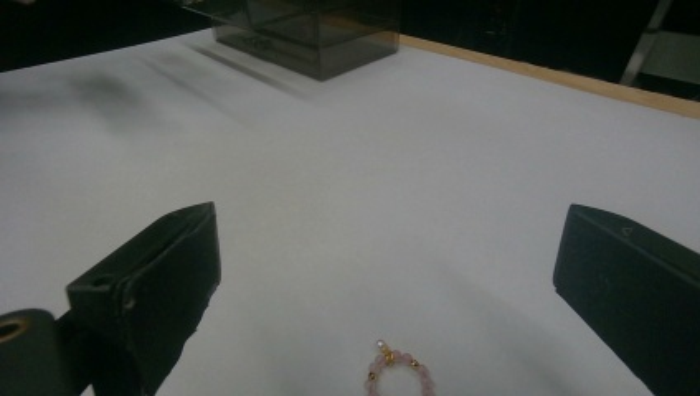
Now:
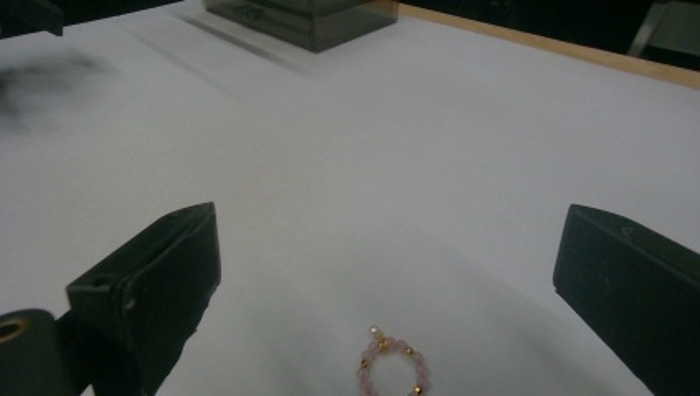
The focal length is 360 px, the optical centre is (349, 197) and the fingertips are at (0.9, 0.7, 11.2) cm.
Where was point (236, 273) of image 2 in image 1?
[240, 284]
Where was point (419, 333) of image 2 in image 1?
[423, 347]
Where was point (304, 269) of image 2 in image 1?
[309, 283]
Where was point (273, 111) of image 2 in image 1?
[279, 135]
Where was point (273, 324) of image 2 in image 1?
[279, 336]
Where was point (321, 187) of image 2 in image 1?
[323, 204]
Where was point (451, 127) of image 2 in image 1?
[449, 151]
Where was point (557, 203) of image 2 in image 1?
[552, 223]
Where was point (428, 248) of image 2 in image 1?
[429, 265]
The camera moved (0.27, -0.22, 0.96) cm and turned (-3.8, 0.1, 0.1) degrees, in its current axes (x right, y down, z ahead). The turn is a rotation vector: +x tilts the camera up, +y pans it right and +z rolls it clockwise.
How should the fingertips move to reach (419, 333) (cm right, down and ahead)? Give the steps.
In image 1: (423, 347)
Lens distortion: small
With the camera's turn undone = (423, 347) rotated by (3.8, -0.1, -0.1) degrees = (421, 320)
Shift in y = 320 - 333 = -13 px
Pixels from centre = 320 - 197 = 123 px
Depth = (focal length × move down - pixels from centre × move ahead) / shift = (360 × (-0.22) - 123 × 0.96) / (-13) = (-79.2 - 118.08) / (-13) = -197.28 / (-13) = 15.2 cm
Right of the camera = (x - centre x) × depth / focal length = (419 - 349) × 15.2 / 360 = 3.0 cm
Down from the camera = (y - centre y) × depth / focal length = (333 - 197) × 15.2 / 360 = 5.7 cm
Offset = (right, down, depth) - fingertips = (3.0, 5.7, 15.2) - (0.9, 0.7, 11.2) = (2.1, 5.0, 4.0) cm
Would closing now pinch that exact spot? no
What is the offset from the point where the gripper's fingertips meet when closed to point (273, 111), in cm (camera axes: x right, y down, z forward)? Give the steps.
In image 1: (279, 135)
Lens distortion: small
With the camera's turn undone = (279, 135) rotated by (3.8, -0.1, -0.1) degrees = (277, 110)
Shift in x = 277 - 273 = 4 px, too small to triangulate
Depth ≈ 28.4 cm
Right of the camera = (x - centre x) × depth / focal length = (273 - 349) × 28.4 / 360 = -6.0 cm
Down from the camera = (y - centre y) × depth / focal length = (111 - 197) × 28.4 / 360 = -6.8 cm
Offset = (right, down, depth) - fingertips = (-6.0, -6.8, 28.4) - (0.9, 0.7, 11.2) = (-6.9, -7.5, 17.2) cm
Would closing now pinch that exact spot? no
